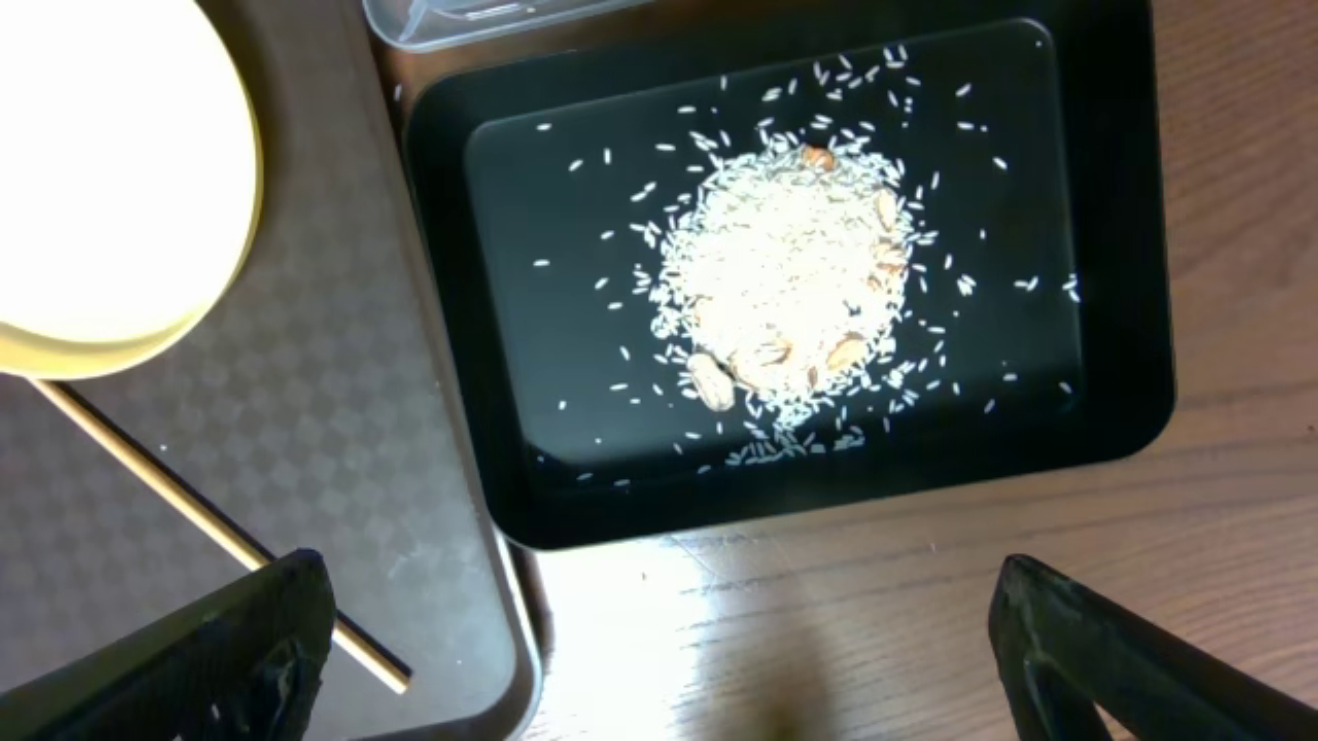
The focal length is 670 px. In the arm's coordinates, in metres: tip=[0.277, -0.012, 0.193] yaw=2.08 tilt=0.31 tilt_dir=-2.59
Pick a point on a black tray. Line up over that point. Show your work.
Black tray: at (1055, 58)
Spot straight below the gripper: (662, 393)
Offset right in the image ≈ 0.159 m
Offset up in the image ≈ 0.140 m
Image right, in the arm's axes = (cos(yaw), sin(yaw)) = (cos(2.08), sin(2.08)) = (-0.487, 0.873)
Image up, in the arm's axes = (-sin(yaw), cos(yaw)) = (-0.873, -0.487)
Move = offset right · image right + offset up · image up = 0.159 · (-0.487, 0.873) + 0.140 · (-0.873, -0.487) = (-0.200, 0.071) m
New position = tip + move = (0.277, -0.012) + (-0.200, 0.071) = (0.077, 0.059) m
Distance to move = √((-0.200)² + 0.071²) = 0.212 m
Already lined up (within 0.02 m)? 0.212 ≥ 0.02, so no
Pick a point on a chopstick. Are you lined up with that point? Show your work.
Chopstick: at (139, 464)
Spot straight below the gripper: (662, 393)
Offset right in the image ≈ -0.242 m
Offset up in the image ≈ -0.034 m
Image right, in the arm's axes = (cos(yaw), sin(yaw)) = (cos(2.08), sin(2.08)) = (-0.487, 0.873)
Image up, in the arm's axes = (-sin(yaw), cos(yaw)) = (-0.873, -0.487)
Move = offset right · image right + offset up · image up = -0.242 · (-0.487, 0.873) + (-0.034) · (-0.873, -0.487) = (0.148, -0.195) m
New position = tip + move = (0.277, -0.012) + (0.148, -0.195) = (0.425, -0.207) m
Distance to move = √(0.148² + (-0.195)²) = 0.245 m
Lined up (within 0.02 m)? 0.245 ≥ 0.02, so no
